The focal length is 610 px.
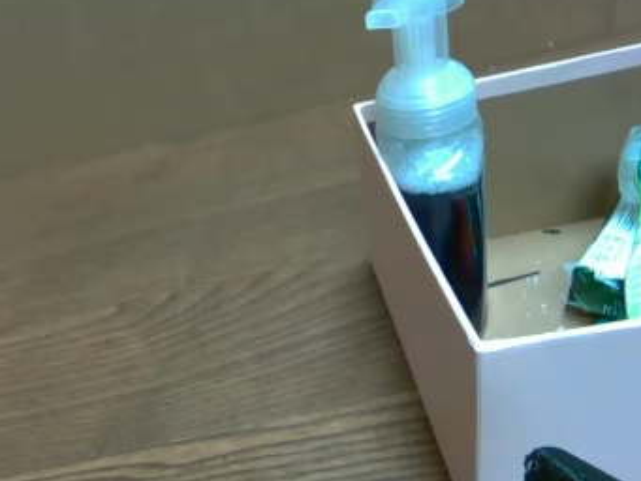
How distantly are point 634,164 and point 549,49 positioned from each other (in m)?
0.34

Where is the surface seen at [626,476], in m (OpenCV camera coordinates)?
(0.099, 0.078, 0.214)

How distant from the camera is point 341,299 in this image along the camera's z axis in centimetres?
35.8

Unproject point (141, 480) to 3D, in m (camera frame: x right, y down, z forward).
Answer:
(-0.081, 0.110, 0.268)

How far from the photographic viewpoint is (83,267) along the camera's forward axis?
1.385 feet

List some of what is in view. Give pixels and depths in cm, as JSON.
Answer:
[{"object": "bottle", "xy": [429, 138], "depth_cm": 26.5}]

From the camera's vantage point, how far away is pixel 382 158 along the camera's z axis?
27.6 centimetres

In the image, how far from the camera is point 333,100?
0.60 m

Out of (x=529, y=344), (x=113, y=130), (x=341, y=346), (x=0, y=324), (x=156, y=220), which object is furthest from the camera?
(x=113, y=130)

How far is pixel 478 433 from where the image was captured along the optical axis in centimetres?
19.5

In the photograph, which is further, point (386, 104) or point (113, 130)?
point (113, 130)

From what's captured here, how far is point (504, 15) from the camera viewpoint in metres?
0.60

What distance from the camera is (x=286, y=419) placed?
288 mm

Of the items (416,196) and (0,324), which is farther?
(0,324)

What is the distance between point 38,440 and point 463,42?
0.51 m

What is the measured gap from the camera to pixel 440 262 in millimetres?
282

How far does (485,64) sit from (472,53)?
0.02 m

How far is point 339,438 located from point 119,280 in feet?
0.66
